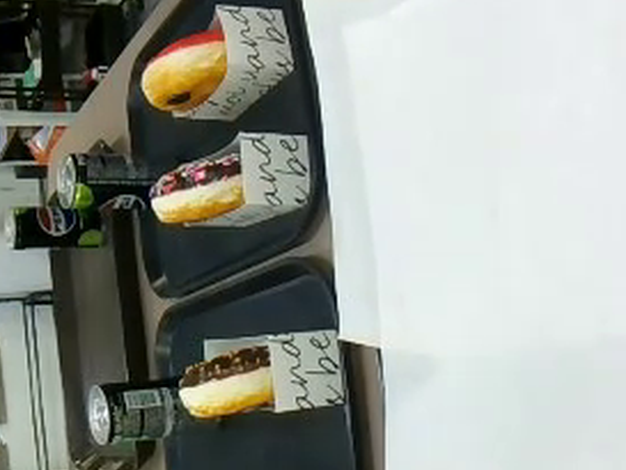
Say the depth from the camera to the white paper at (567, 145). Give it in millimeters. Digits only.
398
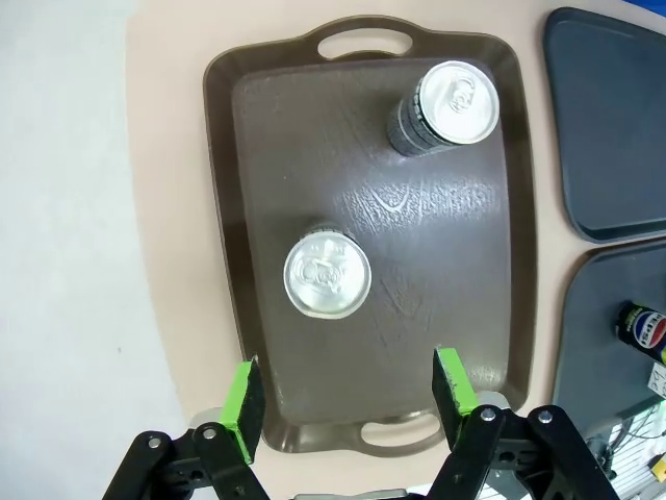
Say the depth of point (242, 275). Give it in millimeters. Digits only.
328
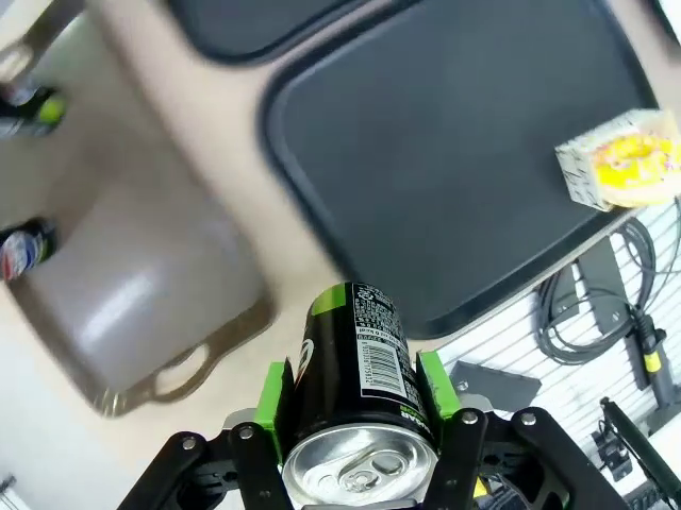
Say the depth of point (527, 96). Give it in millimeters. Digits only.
271
